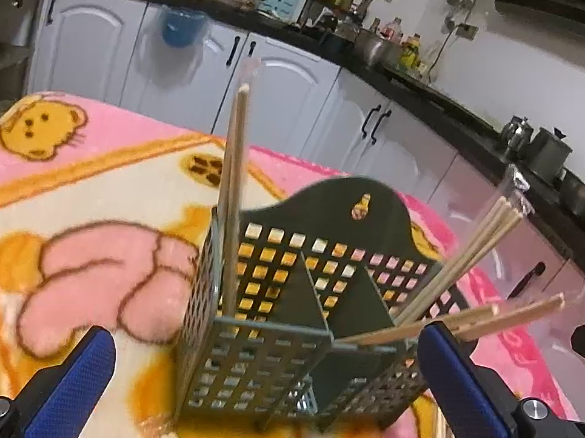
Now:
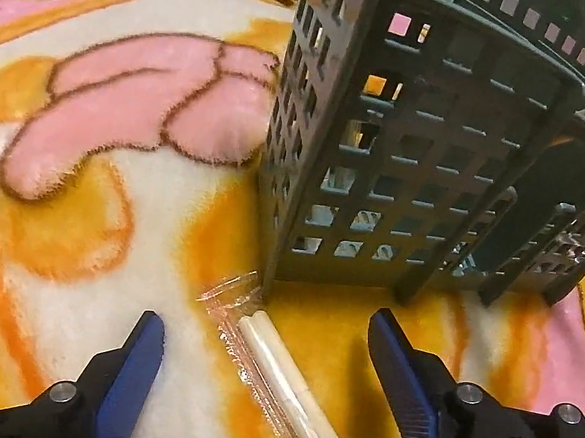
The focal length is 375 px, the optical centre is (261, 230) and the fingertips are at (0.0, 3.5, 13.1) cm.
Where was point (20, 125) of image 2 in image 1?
[24, 297]
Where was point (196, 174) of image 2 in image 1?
[139, 349]
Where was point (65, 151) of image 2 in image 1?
[58, 326]
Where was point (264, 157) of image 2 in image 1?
[180, 338]
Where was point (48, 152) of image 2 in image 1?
[48, 325]
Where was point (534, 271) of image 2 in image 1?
[357, 411]
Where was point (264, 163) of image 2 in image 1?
[180, 342]
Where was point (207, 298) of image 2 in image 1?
[144, 424]
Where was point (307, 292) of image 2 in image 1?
[200, 422]
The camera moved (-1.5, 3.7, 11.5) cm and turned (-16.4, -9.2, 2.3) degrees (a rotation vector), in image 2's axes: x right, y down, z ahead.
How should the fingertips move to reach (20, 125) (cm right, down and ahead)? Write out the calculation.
In image 1: (24, 297)
Lens distortion: large, but it has little effect on this depth
Without the rotation = (24, 297) rotated by (16.4, 9.2, -2.3) degrees = (104, 195)
Shift in x = 104 - 20 = 84 px
Pixels from centre = 104 - 261 = -157 px
Depth = (focal length * move right - pixels from centre * move ahead) / shift = (375 * (-1.5) - (-157) * 11.5) / 84 = (-562.5 - (-1805.5)) / 84 = 1243 / 84 = 14.8 cm
Right of the camera ≈ -11.6 cm
Down from the camera ≈ -5.1 cm
From the fingertips = (right, down, depth) - fingertips = (-11.6, -5.1, 14.8) - (0.0, 3.5, 13.1) = (-11.6, -8.6, 1.7) cm
Between the fingers? no
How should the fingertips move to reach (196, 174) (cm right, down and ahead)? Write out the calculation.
In image 1: (139, 349)
Lens distortion: too large to triangulate
Depth by eye ≈ 16.0 cm
Right of the camera = (x - centre x) * depth / focal length = (196 - 261) * 16.0 / 375 = -2.8 cm
Down from the camera = (y - centre y) * depth / focal length = (174 - 230) * 16.0 / 375 = -2.4 cm
From the fingertips = (right, down, depth) - fingertips = (-2.8, -2.4, 16.0) - (0.0, 3.5, 13.1) = (-2.8, -5.9, 2.9) cm
Between the fingers? no
